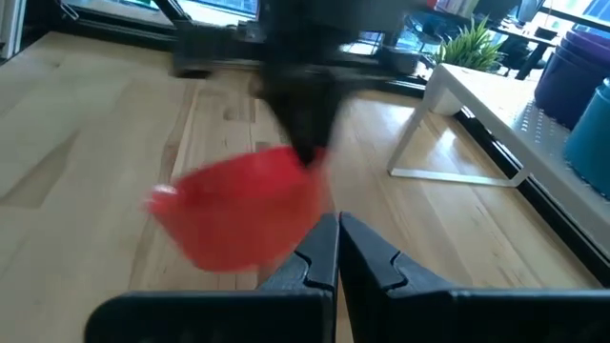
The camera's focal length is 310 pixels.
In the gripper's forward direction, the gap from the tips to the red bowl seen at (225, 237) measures 0.068 meters.
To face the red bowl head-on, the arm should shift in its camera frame down.
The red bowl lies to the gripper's left.
